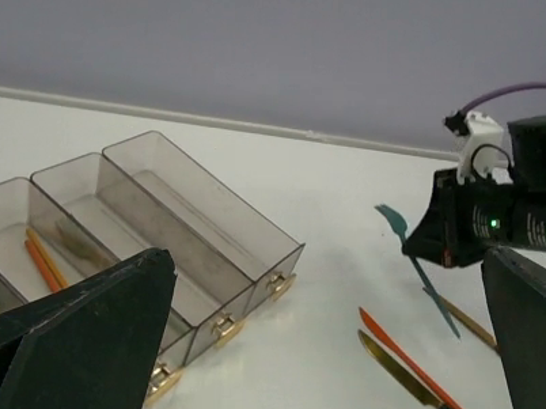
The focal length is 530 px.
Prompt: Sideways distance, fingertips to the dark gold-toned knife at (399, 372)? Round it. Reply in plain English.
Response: Seen from the wrist camera, the dark gold-toned knife at (399, 372) is offset from the fingertips by 6 centimeters to the right.

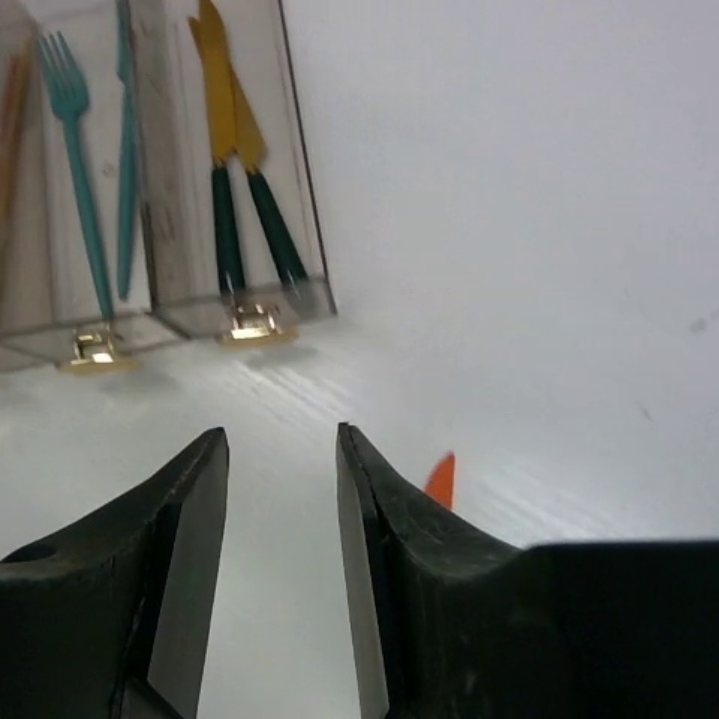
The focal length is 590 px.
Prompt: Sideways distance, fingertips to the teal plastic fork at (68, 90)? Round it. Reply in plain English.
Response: Seen from the wrist camera, the teal plastic fork at (68, 90) is offset from the fingertips by 13 centimeters to the left.

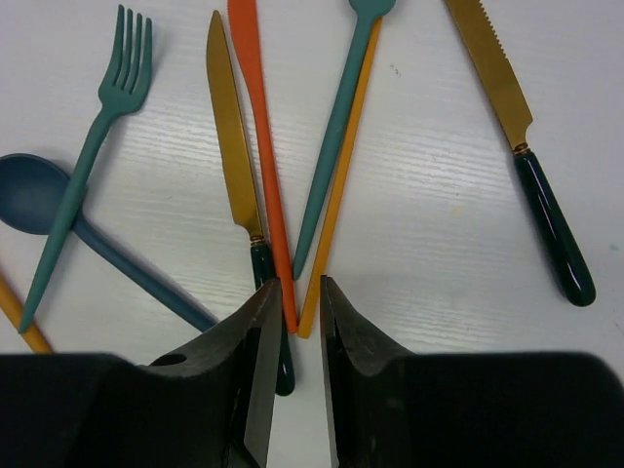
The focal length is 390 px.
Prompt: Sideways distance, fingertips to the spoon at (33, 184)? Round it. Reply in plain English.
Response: Seen from the wrist camera, the spoon at (33, 184) is offset from the fingertips by 14 centimeters to the left.

